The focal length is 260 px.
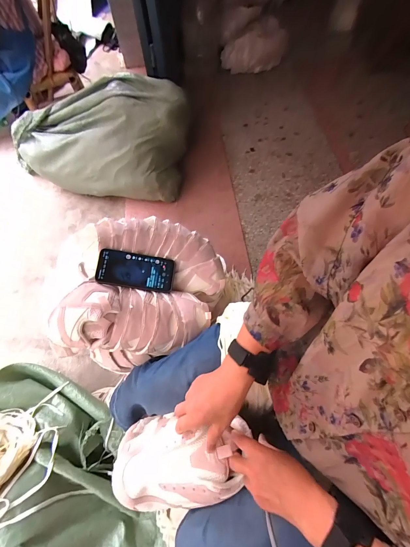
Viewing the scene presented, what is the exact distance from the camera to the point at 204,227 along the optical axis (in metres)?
1.147

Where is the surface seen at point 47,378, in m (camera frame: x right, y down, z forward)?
(-0.443, 0.294, 0.717)

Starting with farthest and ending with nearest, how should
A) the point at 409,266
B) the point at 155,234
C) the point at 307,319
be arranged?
1. the point at 155,234
2. the point at 307,319
3. the point at 409,266

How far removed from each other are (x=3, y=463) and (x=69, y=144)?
103.4 cm

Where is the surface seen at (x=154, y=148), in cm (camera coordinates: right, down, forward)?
(-20.0, -49.5, 101.5)

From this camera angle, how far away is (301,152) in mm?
1309

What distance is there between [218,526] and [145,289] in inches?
16.29

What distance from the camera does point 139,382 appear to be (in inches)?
18.75

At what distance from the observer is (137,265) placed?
0.578 m

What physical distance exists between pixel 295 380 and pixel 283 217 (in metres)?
0.920

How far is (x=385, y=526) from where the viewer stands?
0.258 m

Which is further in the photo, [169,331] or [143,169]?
[143,169]

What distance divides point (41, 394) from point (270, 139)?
148.5 centimetres

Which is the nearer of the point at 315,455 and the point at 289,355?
the point at 315,455

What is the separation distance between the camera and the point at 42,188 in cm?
131.8

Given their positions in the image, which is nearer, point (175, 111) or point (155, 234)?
point (155, 234)

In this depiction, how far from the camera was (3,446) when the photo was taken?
0.614m

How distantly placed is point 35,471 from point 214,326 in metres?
0.556

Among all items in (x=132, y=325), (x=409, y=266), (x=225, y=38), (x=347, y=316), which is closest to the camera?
(x=409, y=266)

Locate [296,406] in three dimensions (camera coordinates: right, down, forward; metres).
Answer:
(0.132, 0.191, 0.368)

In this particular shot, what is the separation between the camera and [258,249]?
106.6 centimetres

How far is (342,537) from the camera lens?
0.858 ft

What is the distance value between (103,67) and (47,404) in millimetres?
2187
